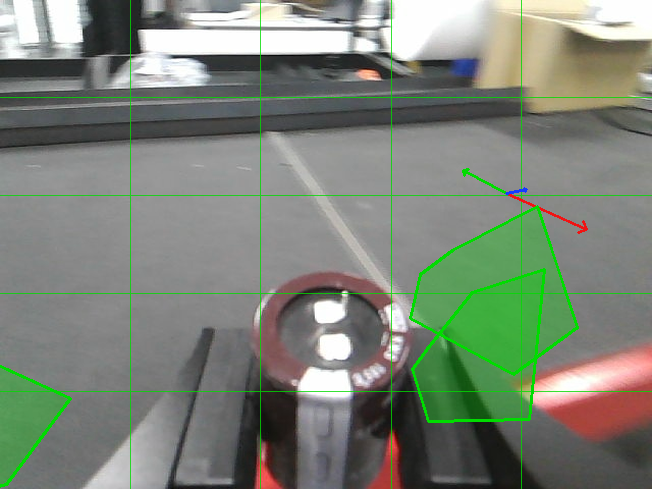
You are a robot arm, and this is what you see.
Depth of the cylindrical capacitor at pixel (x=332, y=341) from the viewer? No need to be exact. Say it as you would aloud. Ten centimetres.
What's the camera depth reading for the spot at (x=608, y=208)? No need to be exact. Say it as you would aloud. Ninety-two centimetres.
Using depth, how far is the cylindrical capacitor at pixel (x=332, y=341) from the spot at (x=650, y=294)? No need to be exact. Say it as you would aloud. Seventy-five centimetres.
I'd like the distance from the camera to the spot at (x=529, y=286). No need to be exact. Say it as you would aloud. Seventy centimetres.
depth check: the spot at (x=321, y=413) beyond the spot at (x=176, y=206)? No.
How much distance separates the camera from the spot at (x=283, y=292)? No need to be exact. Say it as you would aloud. Eleven centimetres.
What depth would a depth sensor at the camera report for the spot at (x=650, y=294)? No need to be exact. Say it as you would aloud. Seventy centimetres.
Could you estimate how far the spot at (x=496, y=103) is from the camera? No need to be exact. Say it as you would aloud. One hundred thirty-eight centimetres.
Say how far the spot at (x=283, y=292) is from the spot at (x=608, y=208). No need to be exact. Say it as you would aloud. Ninety-seven centimetres.
